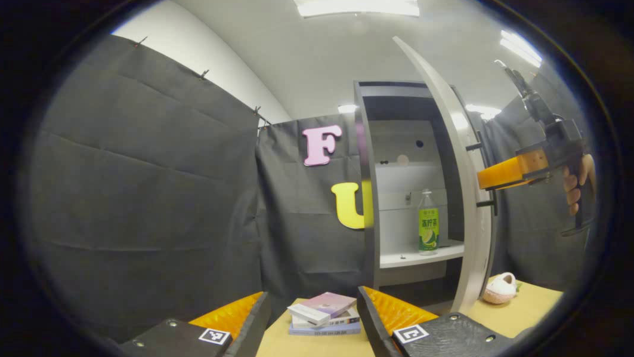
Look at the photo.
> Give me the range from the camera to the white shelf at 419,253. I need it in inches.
~19.5 in
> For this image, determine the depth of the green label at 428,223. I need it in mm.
~489 mm
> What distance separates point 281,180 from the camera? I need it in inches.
~52.2 in
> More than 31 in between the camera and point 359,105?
No
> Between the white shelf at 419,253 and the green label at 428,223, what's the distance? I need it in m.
~0.114 m
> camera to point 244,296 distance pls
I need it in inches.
~33.7 in
